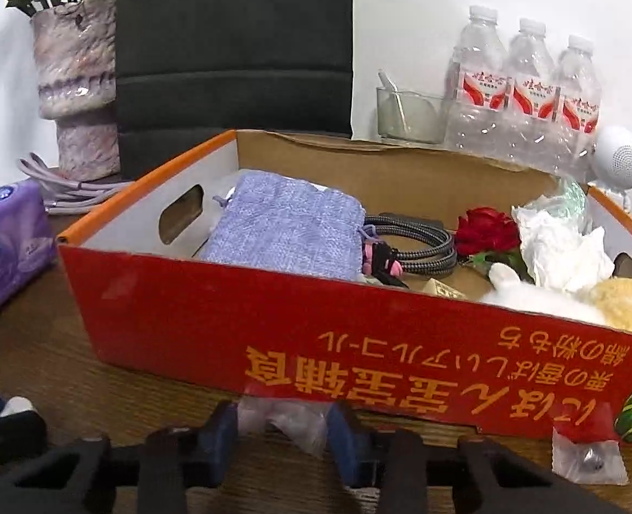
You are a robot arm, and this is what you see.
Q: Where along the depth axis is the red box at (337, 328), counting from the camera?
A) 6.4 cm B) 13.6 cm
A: B
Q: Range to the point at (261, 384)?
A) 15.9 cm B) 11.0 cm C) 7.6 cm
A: A
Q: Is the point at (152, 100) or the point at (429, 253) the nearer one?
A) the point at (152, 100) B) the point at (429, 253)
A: B
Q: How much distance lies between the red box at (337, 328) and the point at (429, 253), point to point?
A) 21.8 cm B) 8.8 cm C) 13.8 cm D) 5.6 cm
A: C
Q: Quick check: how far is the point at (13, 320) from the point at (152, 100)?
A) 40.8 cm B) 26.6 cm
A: B
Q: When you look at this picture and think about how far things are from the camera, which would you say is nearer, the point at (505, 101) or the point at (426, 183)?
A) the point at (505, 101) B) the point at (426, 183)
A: B
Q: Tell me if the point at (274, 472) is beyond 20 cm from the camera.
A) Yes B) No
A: B
